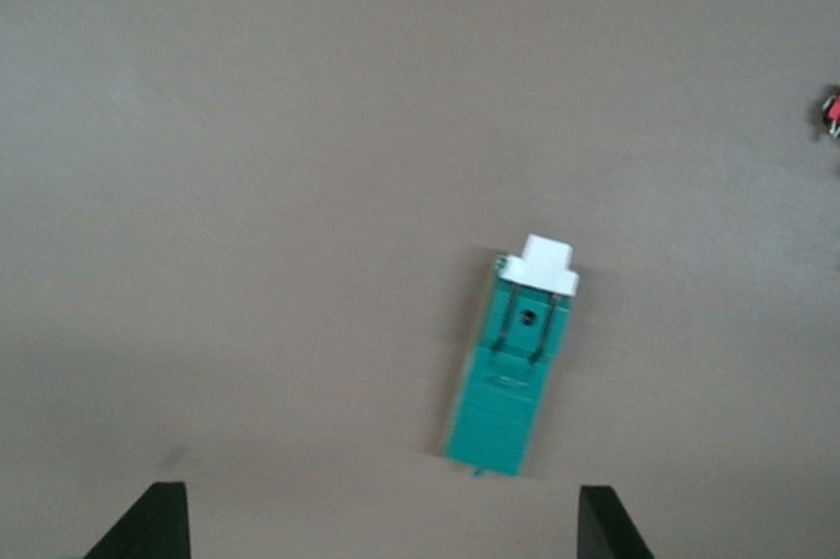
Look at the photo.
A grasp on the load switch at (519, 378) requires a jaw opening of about 0.044 m.
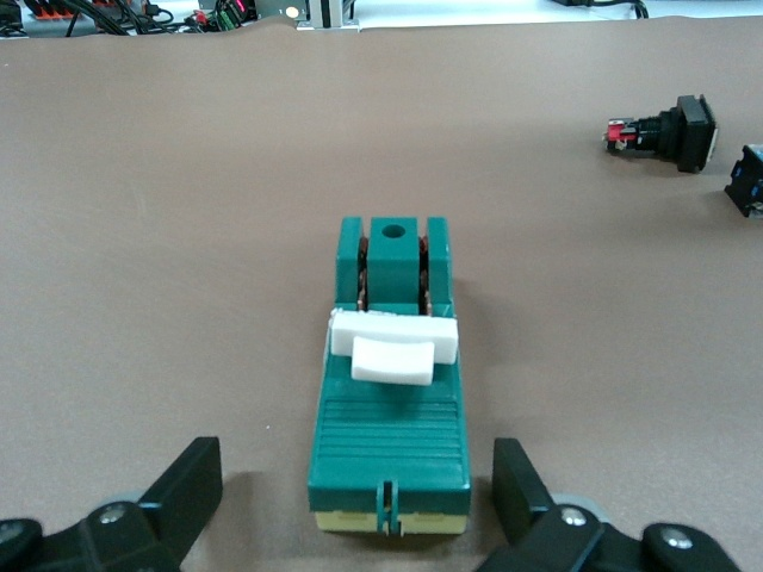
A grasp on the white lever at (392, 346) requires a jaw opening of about 0.012 m.
